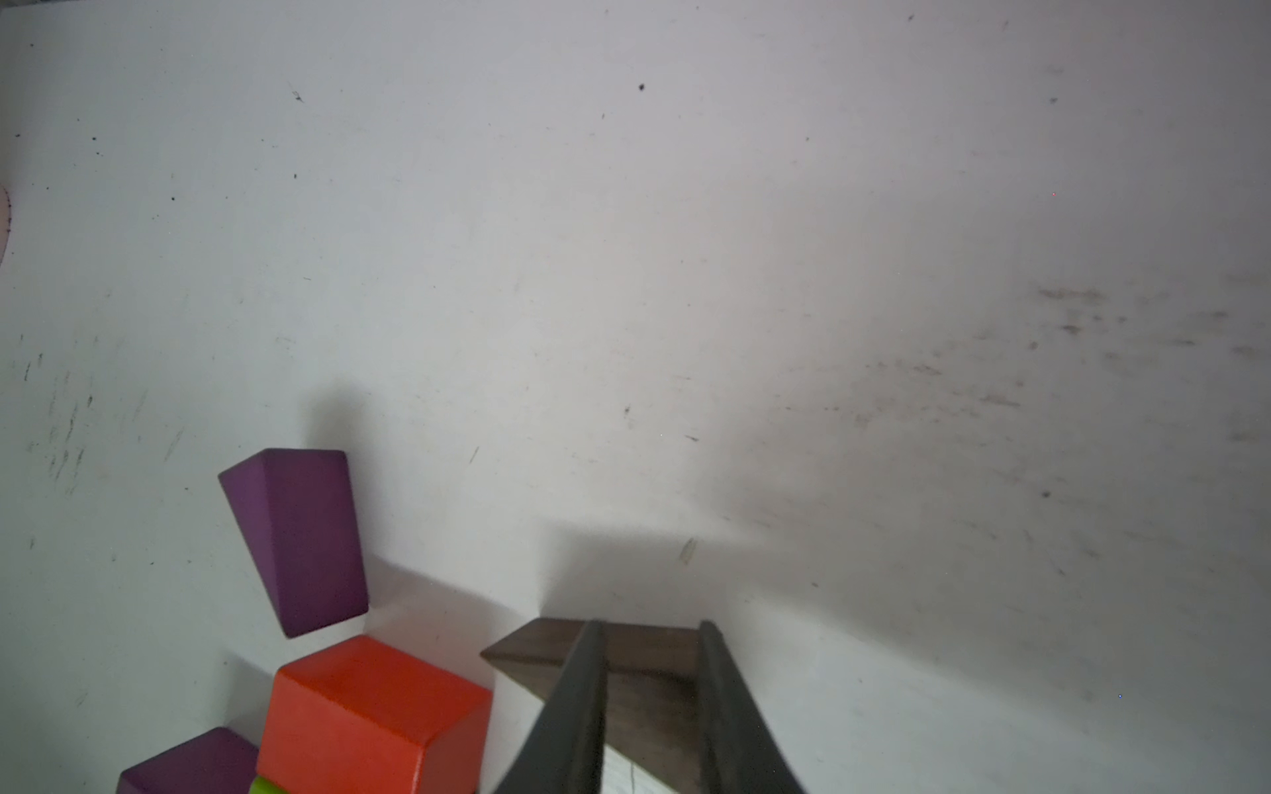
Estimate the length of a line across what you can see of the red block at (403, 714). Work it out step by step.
Physical size ≈ 6.5 cm
Edges: (267, 714), (489, 714)
Size in pixels = 489 - 267 = 222 px
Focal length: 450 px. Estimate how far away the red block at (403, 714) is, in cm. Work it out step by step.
Distance from the camera = focal length * physical size / size in pixels = 450 * 6.5 / 222 = 13.2 cm
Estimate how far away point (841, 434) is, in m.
0.122
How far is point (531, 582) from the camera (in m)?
0.143
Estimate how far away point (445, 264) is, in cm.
17.1
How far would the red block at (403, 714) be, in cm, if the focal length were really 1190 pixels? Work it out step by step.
Distance from the camera = focal length * physical size / size in pixels = 1190 * 6.5 / 222 = 34.8 cm
